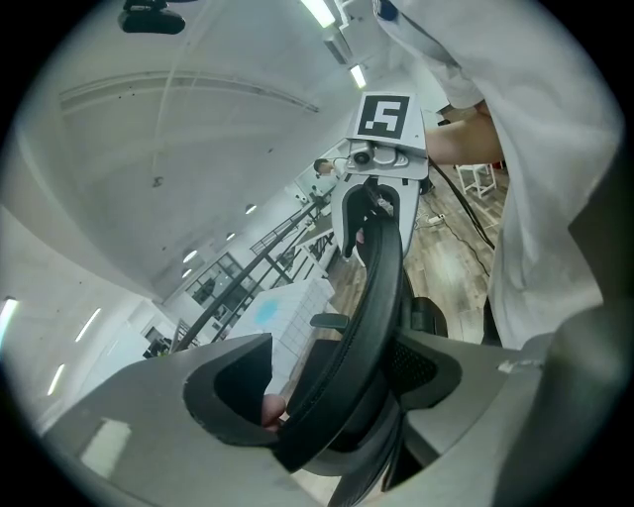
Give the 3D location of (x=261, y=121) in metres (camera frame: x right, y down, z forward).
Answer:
(-1.415, -3.182, 2.755)

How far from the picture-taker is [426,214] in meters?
2.060

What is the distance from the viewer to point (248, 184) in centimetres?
454.7

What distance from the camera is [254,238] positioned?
706.4 centimetres

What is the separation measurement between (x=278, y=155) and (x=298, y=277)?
423.3 cm

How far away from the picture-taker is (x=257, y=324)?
3.216 ft

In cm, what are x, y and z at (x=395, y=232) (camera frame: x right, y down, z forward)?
(6.8, -2.0, 12.7)

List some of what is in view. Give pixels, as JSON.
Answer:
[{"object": "curved black backrest", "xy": [381, 288]}]

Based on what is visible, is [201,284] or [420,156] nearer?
[420,156]

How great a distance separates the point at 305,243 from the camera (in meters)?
2.197

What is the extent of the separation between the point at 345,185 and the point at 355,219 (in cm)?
4.9

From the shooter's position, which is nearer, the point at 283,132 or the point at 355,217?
the point at 355,217

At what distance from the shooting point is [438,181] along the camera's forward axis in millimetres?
2593

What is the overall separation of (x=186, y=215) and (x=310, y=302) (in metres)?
4.751

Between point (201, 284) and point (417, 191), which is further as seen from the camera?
point (201, 284)

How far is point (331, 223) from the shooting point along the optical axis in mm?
2112

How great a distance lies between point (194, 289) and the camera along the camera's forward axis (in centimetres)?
564.2

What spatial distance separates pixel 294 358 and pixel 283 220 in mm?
6844
